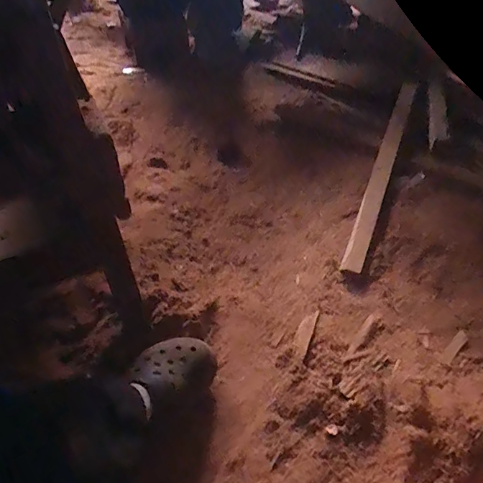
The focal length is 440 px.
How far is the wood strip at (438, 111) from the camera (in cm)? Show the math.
Edge pixels: (435, 80), (439, 141)
Physical size ≈ 15.4 cm
Size in pixels = √((439 - 435)² + (141 - 80)²) = 61 px
Distance from the camera = focal length · physical size / size in pixels = 440 · 15.4 / 61 = 111.1 cm
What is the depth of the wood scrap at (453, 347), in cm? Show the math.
Edge pixels: (466, 332), (442, 363)
Physical size ≈ 5.9 cm
Size in pixels = √((466 - 442)² + (363 - 332)²) = 39 px
Distance from the camera = focal length · physical size / size in pixels = 440 · 5.9 / 39 = 66.6 cm
